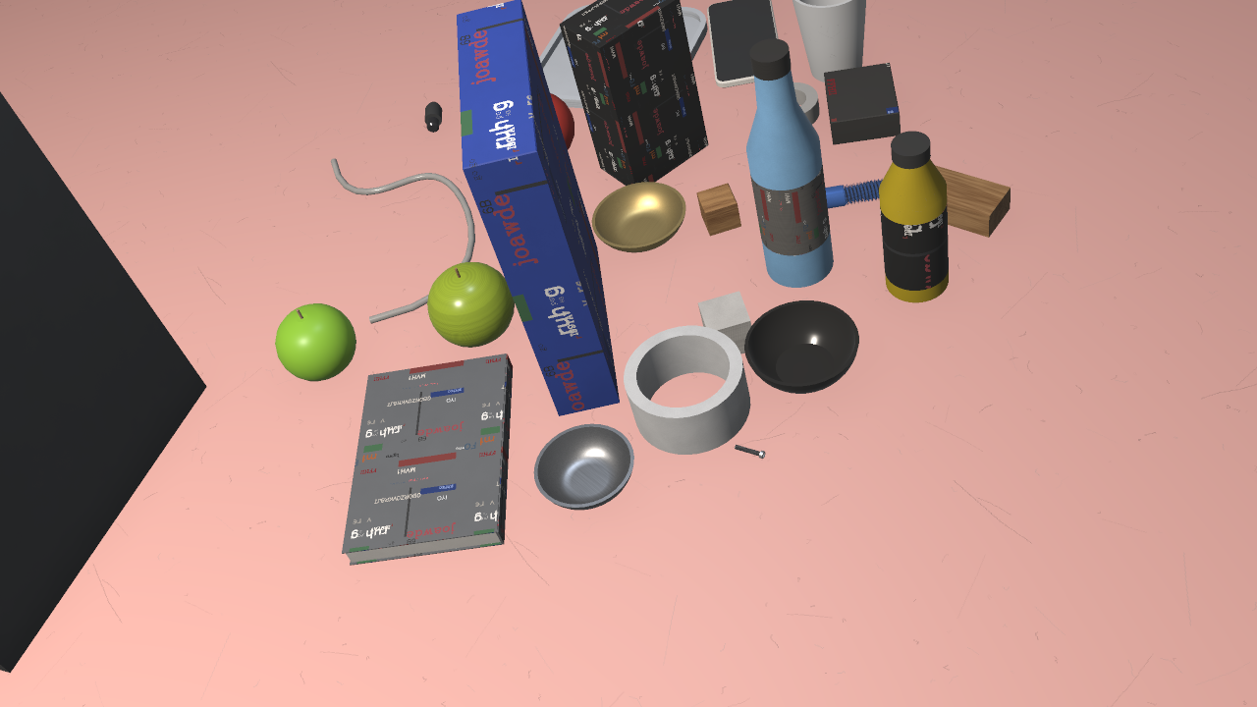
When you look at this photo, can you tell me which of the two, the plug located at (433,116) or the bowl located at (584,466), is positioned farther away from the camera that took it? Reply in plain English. Of the plug located at (433,116) and the bowl located at (584,466), the one sitting further away is the plug.
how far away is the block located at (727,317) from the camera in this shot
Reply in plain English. Relative to the camera, the block located at (727,317) sits at a depth of 105.9 centimeters.
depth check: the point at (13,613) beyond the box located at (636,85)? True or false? False.
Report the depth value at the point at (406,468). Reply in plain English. The range from the camera to the point at (406,468) is 104.5 centimeters.
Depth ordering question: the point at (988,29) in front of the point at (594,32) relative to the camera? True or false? False.
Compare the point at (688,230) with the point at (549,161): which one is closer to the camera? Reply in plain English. Measured from the camera, the closer of the point at (688,230) and the point at (549,161) is the point at (549,161).
